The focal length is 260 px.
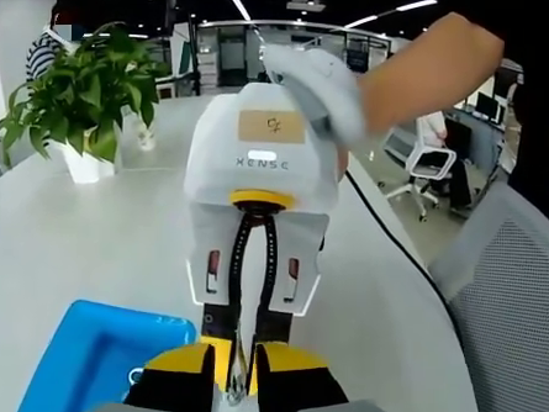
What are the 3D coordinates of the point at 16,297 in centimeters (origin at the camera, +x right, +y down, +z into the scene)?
(-33.6, 11.7, 19.9)

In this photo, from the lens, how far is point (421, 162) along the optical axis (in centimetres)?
166.6

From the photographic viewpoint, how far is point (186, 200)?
16.73 inches

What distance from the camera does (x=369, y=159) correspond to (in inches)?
113.08

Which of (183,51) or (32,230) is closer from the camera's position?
(32,230)

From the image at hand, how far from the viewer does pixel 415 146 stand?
1630 mm

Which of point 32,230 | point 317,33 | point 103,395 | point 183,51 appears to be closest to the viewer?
point 103,395

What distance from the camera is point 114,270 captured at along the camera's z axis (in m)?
0.28

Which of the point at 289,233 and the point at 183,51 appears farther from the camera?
the point at 183,51

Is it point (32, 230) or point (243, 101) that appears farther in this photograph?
point (32, 230)

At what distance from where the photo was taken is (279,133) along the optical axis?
0.314ft

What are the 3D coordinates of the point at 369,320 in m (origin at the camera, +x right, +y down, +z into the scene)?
(0.105, 0.118, 0.247)

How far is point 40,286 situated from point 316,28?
6390 mm

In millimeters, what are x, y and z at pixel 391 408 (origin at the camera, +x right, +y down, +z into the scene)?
(113, 172, 161)

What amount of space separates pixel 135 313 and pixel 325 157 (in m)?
0.18

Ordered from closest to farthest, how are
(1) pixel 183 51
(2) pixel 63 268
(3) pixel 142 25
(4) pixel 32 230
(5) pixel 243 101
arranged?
1. (5) pixel 243 101
2. (2) pixel 63 268
3. (4) pixel 32 230
4. (1) pixel 183 51
5. (3) pixel 142 25

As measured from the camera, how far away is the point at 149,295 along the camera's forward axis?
253mm

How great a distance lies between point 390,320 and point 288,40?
6.25 m

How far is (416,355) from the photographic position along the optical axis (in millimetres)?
206

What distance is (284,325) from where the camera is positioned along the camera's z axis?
0.15 m

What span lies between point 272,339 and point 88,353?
0.592 feet

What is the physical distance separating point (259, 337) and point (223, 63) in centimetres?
634.4

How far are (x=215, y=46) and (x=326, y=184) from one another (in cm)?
636.8
